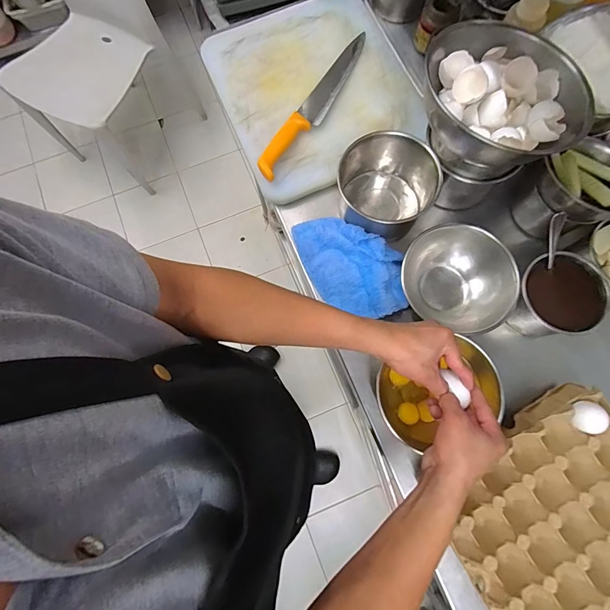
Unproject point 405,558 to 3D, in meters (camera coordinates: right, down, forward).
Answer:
(0.093, 0.234, 0.353)

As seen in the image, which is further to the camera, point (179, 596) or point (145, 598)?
point (179, 596)

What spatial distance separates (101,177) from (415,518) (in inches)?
72.10

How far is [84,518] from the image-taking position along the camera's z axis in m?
0.175

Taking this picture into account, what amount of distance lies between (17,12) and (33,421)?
7.557ft

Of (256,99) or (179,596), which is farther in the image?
(256,99)

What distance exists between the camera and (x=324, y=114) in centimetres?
65.3

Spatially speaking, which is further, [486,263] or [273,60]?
[273,60]

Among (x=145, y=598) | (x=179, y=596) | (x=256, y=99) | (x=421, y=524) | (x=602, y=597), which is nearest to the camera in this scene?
(x=145, y=598)

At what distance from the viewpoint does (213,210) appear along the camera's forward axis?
1537 mm

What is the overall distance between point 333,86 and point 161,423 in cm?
65.7

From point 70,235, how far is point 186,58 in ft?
5.752

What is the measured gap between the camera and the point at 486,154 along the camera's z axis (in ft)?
1.598

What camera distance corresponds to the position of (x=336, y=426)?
4.450 feet

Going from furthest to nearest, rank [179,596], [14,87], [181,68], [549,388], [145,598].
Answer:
[181,68]
[14,87]
[549,388]
[179,596]
[145,598]

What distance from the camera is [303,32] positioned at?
70.1 cm

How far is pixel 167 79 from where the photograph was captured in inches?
64.14

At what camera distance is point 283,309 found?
0.385 m

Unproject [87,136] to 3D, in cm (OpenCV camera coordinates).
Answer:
(-100.8, -78.5, 162.0)

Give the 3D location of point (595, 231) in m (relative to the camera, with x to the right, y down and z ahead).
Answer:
(0.437, -0.113, 0.559)

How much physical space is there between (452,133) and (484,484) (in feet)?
1.565

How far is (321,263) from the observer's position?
60.9cm

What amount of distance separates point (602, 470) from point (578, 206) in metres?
0.356
